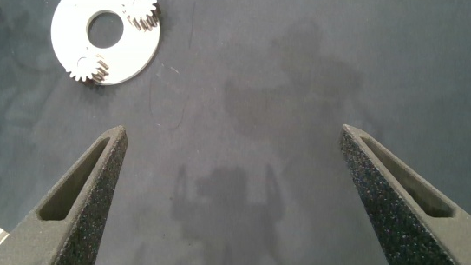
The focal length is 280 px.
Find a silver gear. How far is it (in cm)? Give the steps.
Pixel: (90, 69)
Edge pixels: (86, 81), (89, 55)
Span in the image = sqrt((89 - 86)^2 + (81 - 55)^2) = 26 px
Actual span: about 3.0 cm
Depth = focal length * actual span / span in the image = 280 * 3.0 / 26 = 32.3 cm
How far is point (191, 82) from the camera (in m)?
0.35
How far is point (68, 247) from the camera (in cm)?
7.3
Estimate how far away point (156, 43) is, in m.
0.34
